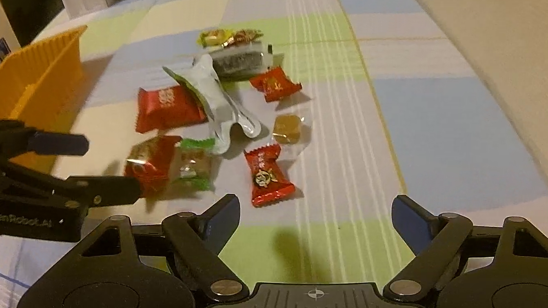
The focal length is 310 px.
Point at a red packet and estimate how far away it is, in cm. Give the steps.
Pixel: (271, 187)
Edge pixels: (258, 148), (275, 201)
Size in pixels = sqrt((275 - 258)^2 + (201 - 148)^2) = 56 px
True size ≈ 4.0 cm
Distance from the camera = focal length * true size / size in pixels = 310 * 4.0 / 56 = 22.1 cm
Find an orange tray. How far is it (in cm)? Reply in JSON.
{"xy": [56, 71], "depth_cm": 27.5}
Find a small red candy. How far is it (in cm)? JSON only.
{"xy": [169, 108], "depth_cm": 25.0}
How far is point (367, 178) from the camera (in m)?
0.22
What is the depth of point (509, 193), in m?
0.19
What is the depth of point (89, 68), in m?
0.36
